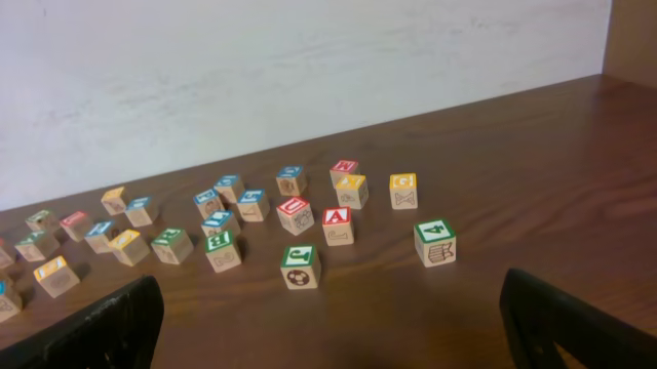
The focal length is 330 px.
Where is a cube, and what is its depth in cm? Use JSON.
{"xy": [222, 251], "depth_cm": 35.4}
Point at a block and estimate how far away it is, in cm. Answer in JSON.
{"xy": [434, 234], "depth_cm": 30.5}
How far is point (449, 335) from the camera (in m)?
0.252
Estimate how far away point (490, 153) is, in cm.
46.0
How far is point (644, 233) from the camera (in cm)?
29.5
